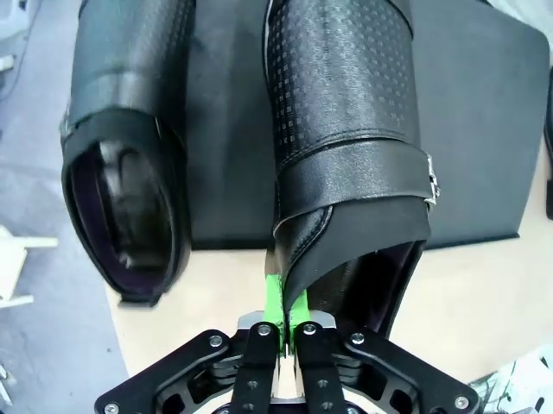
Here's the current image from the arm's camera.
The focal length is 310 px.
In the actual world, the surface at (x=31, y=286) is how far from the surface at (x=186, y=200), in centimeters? About 155.3 cm apart.
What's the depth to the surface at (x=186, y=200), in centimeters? It's roughly 18.8 cm from the lens.
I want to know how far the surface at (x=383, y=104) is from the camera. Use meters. About 0.110 m from the camera.
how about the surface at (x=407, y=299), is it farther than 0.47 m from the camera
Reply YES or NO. NO
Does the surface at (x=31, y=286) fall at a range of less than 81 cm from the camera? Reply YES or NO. NO
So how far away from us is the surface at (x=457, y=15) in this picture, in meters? The depth is 0.202 m.
